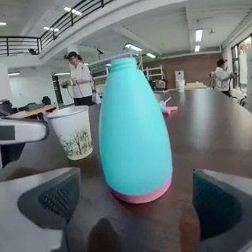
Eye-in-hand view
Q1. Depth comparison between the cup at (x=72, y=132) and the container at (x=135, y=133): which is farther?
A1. the cup

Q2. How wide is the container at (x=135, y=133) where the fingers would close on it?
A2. 0.074 m

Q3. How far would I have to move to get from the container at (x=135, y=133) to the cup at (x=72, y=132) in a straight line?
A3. 0.138 m

